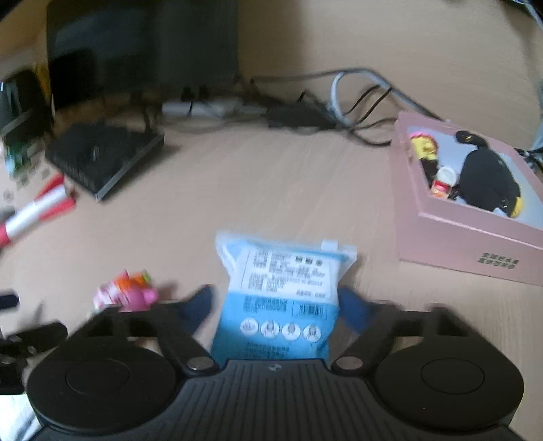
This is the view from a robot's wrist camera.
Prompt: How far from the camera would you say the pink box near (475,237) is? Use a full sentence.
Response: The image puts the pink box near (475,237) at a depth of 149 millimetres.

